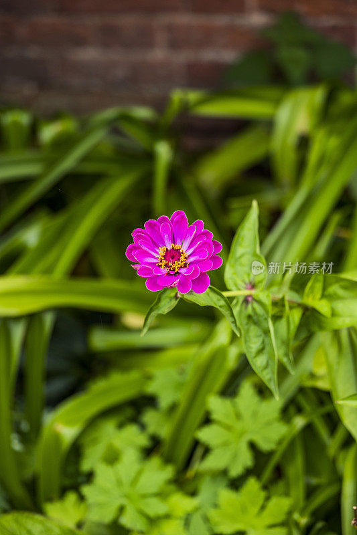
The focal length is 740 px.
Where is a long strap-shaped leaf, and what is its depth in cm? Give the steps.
Position in the image: (77, 422)
Endpoints: (39, 499), (133, 371)
Size in the image = √((133 - 39)² + (499 - 371)²) = 159 px
Real size ≈ 15.0 cm
Depth = focal length · real size / size in the image = 740 · 15.0 / 159 = 69.8 cm
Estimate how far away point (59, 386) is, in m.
0.806
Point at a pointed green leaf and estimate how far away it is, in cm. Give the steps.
Position in the image: (259, 340)
Endpoints: (252, 299), (276, 397)
Size in the image = √((276 - 252)² + (397 - 299)²) = 101 px
Real size ≈ 6.6 cm
Depth = focal length · real size / size in the image = 740 · 6.6 / 101 = 48.4 cm
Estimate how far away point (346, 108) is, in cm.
82.9
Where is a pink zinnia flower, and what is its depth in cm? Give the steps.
Position in the image: (175, 253)
Endpoints: (130, 244), (221, 264)
Size in the image = √((221 - 130)² + (264 - 244)²) = 93 px
Real size ≈ 5.6 cm
Depth = focal length · real size / size in the image = 740 · 5.6 / 93 = 44.6 cm
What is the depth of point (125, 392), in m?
0.719
